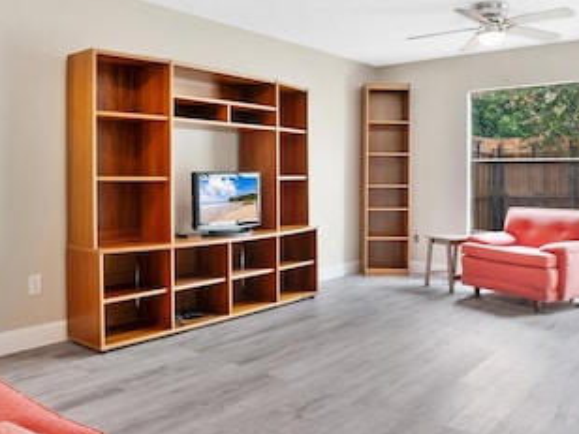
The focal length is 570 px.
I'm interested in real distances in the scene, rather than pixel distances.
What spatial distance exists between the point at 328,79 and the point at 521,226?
7.92 ft

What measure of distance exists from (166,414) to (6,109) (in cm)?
207

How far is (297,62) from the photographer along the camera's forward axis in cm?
552

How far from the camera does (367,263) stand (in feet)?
20.7

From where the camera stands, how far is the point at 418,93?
630cm

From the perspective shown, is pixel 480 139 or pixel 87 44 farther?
pixel 480 139

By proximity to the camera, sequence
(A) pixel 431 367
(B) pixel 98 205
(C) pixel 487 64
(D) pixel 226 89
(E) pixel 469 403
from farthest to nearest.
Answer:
1. (C) pixel 487 64
2. (D) pixel 226 89
3. (B) pixel 98 205
4. (A) pixel 431 367
5. (E) pixel 469 403

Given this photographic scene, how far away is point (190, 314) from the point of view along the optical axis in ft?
14.1

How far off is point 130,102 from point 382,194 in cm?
335

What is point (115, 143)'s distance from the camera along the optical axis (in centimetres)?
399

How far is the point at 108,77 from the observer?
3.90 meters

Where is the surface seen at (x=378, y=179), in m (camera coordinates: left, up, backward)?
(-1.03, 0.44, -6.45)

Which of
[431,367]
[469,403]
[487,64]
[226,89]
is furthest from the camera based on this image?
[487,64]

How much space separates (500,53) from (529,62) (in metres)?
0.31

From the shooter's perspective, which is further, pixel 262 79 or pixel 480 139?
pixel 480 139

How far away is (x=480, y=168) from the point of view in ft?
20.0

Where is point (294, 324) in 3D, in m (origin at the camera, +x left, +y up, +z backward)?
(-0.04, -0.77, -4.18)

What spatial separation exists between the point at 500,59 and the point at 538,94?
52cm

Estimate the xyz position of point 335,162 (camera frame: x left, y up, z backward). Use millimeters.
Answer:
(-498, 593, -6025)

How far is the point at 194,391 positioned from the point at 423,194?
13.7 ft

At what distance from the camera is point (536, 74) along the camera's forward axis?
5.49 meters

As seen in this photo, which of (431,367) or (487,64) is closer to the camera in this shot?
(431,367)

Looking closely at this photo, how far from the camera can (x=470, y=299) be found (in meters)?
4.91
